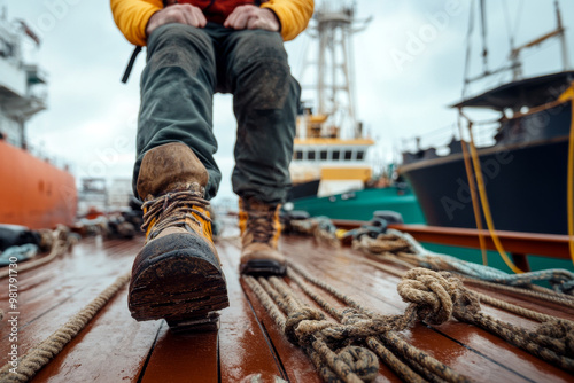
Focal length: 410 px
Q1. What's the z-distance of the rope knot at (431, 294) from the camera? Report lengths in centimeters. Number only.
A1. 61.5

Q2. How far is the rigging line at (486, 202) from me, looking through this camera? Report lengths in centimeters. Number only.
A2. 342.8

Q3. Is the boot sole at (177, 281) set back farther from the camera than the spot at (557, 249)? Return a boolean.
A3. False

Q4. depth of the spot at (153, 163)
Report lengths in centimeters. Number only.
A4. 70.4

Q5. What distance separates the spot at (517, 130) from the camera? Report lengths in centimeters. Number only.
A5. 324.0

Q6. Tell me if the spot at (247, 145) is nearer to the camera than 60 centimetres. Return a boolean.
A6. False

